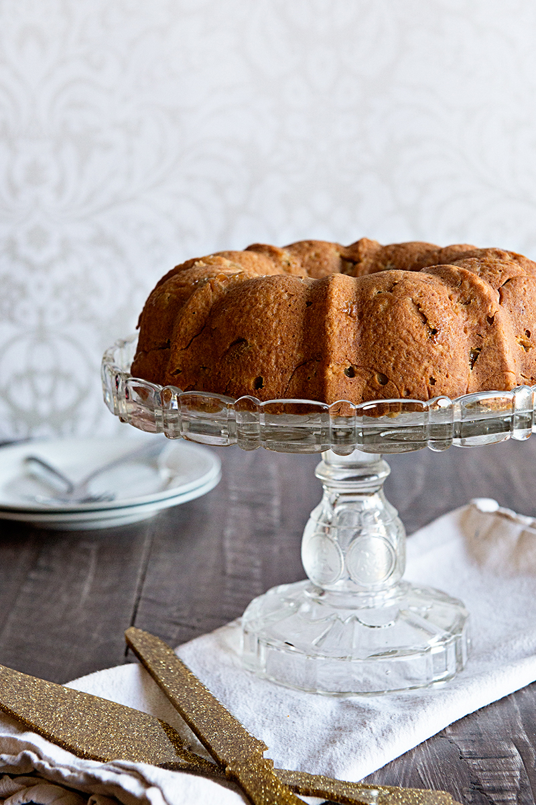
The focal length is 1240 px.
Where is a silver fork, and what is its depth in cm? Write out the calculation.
Position in the image: (82, 484)
Opposite edges: (33, 496), (161, 451)
Apparent size = √((161 - 33)² + (496 - 451)²) = 136 px
Actual size ≈ 12.2 cm
Distance = focal length · actual size / apparent size = 1240 · 12.2 / 136 = 111.2 cm
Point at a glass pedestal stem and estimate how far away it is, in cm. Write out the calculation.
Position in the image: (355, 600)
Opposite edges: (350, 455), (358, 691)
Apparent size = √((358 - 350)² + (691 - 455)²) = 236 px
Actual size ≈ 15.5 cm
Distance = focal length · actual size / apparent size = 1240 · 15.5 / 236 = 81.4 cm
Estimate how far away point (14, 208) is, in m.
1.456
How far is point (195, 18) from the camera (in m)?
1.408
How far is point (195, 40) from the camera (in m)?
1.415
